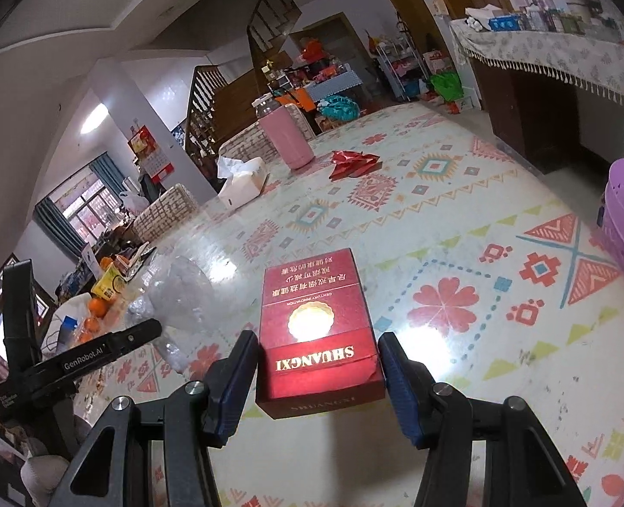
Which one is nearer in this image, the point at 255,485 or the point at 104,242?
the point at 255,485

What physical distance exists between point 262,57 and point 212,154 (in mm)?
1678

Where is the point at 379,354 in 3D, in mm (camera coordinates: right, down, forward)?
(27, 40, 98)

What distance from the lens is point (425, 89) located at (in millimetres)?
2930

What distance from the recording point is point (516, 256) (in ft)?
0.531

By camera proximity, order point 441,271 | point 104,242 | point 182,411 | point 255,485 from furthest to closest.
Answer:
point 104,242
point 441,271
point 255,485
point 182,411

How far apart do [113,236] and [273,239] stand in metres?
4.511

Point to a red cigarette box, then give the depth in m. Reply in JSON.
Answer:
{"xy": [316, 327], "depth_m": 0.115}

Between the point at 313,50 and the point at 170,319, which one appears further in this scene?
the point at 313,50

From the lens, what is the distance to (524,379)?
103mm

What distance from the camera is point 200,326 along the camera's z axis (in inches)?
8.08

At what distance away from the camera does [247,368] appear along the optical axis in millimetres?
94

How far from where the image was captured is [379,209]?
30.1 cm

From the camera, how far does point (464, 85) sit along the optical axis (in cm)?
211.7

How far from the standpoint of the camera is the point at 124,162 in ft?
16.679

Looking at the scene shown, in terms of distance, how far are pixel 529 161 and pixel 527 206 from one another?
1469 millimetres

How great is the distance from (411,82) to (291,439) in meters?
4.147

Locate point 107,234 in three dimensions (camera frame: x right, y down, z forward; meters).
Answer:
(-3.456, -0.366, 3.493)
